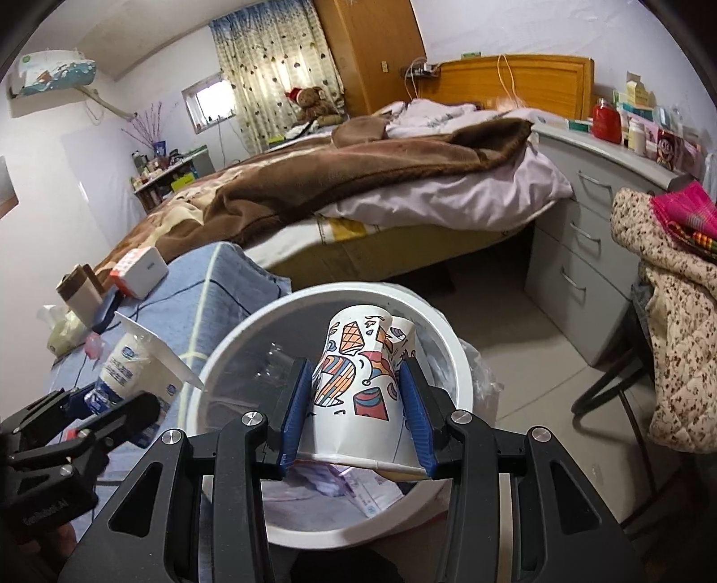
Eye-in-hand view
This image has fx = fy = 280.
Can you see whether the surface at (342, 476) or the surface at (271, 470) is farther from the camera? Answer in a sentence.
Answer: Comparing the surface at (342, 476) with the surface at (271, 470), the object at greater depth is the surface at (342, 476).
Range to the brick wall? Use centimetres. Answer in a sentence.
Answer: This photo doesn't show any brick wall.
